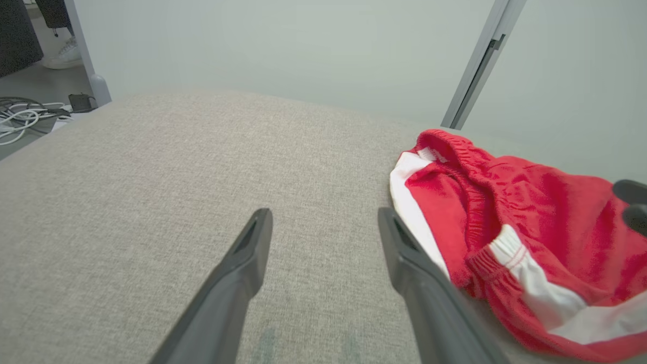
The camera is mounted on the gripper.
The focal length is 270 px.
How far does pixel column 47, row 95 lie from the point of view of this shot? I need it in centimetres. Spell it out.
One hundred sixteen centimetres
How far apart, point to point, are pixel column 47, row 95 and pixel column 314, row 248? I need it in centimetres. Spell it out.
One hundred sixty-three centimetres
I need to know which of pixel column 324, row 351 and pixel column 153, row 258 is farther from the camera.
Pixel column 153, row 258
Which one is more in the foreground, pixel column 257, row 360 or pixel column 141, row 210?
Pixel column 257, row 360
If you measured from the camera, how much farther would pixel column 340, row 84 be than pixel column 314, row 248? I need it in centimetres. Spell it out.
Forty-seven centimetres
